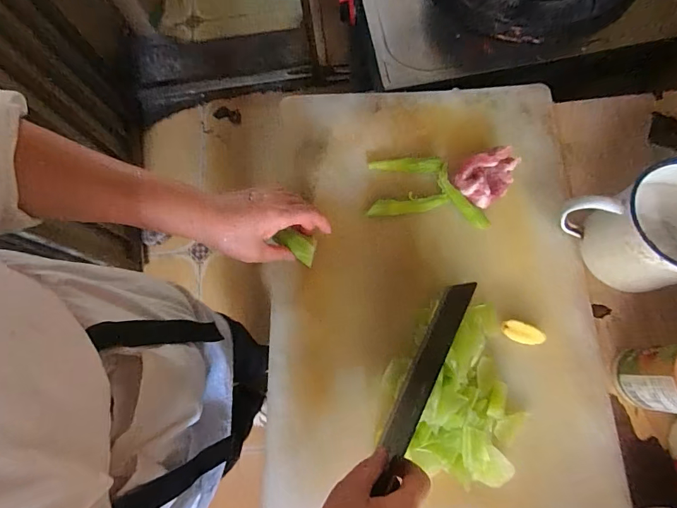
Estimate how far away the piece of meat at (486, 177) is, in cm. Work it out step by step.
Endpoints: (461, 193), (510, 148)
Physical size ≈ 8.3 cm
Size in the image = √((510 - 461)² + (193 - 148)²) = 67 px
Focal length ≈ 380 px
Depth = focal length · physical size / size in the image = 380 · 8.3 / 67 = 47.1 cm
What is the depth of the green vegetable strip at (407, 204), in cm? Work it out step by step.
Endpoints: (368, 210), (449, 200)
Physical size ≈ 10.2 cm
Size in the image = √((449 - 368)² + (210 - 200)²) = 82 px
Depth = focal length · physical size / size in the image = 380 · 10.2 / 82 = 47.3 cm
